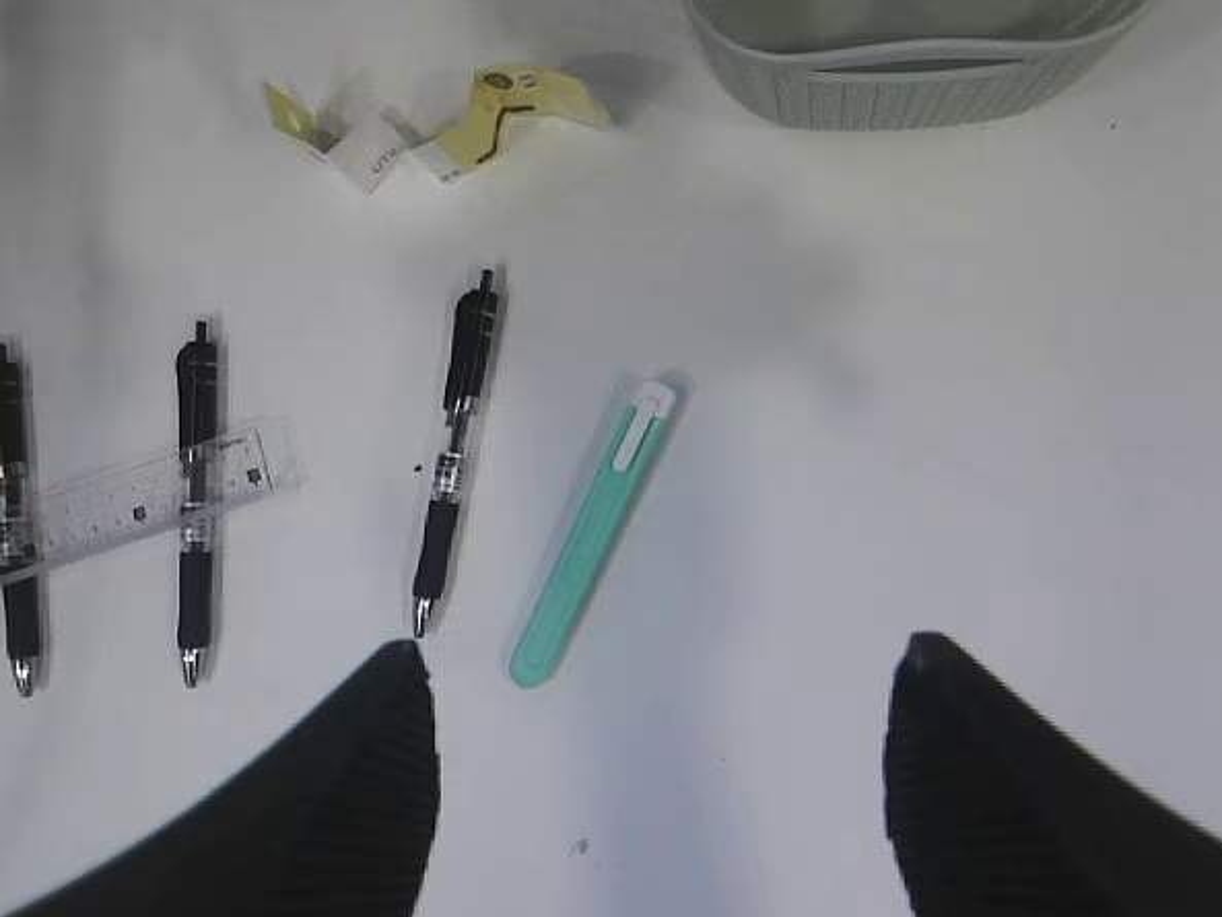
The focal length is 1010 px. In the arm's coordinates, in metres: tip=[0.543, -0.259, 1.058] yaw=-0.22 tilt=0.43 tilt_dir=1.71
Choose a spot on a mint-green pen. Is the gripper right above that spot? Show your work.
Mint-green pen: pixel (639, 437)
Where the gripper would land: (752, 505)
Error right in the picture ≈ -0.043 m
Error up in the picture ≈ 0.026 m
Picture right, in the arm's axes = (cos(yaw), sin(yaw)) = (cos(-0.22), sin(-0.22)) = (0.976, -0.218)
Picture up, in the arm's axes = (-sin(yaw), cos(yaw)) = (0.218, 0.976)
Move = error right × picture right + error up × picture up = -0.043 × (0.976, -0.218) + 0.026 × (0.218, 0.976) = (-0.036, 0.035) m
New position = tip + move = (0.543, -0.259) + (-0.036, 0.035) = (0.507, -0.224) m
Distance to move = √((-0.036)² + 0.035²) = 0.050 m
Lined up (within 0.02 m)? 0.050 ≥ 0.02, so no
